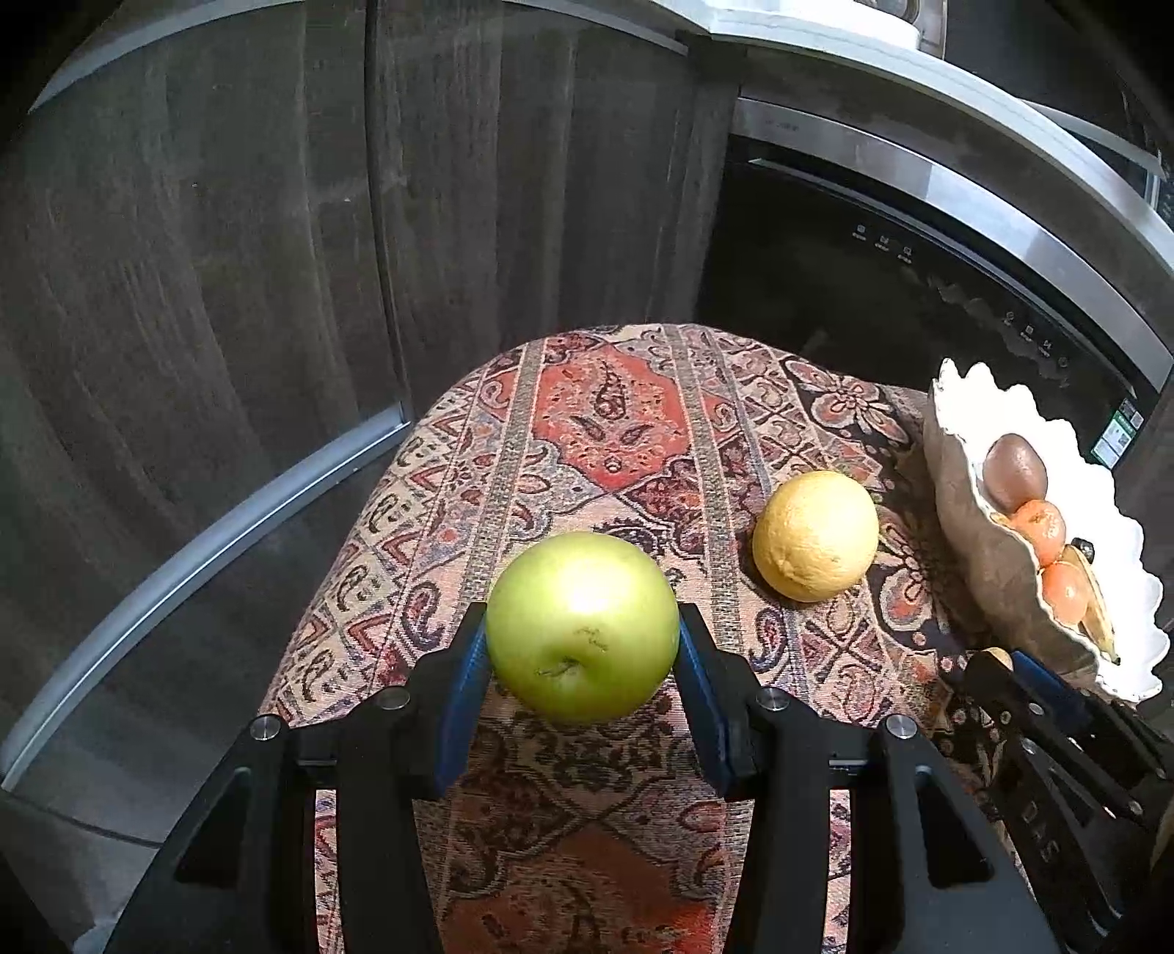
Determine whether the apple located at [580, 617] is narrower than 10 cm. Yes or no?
Yes
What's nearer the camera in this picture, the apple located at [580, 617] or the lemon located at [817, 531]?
The apple
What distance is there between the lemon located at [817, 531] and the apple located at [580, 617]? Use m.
~0.11 m
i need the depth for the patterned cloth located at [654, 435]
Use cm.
~25 cm
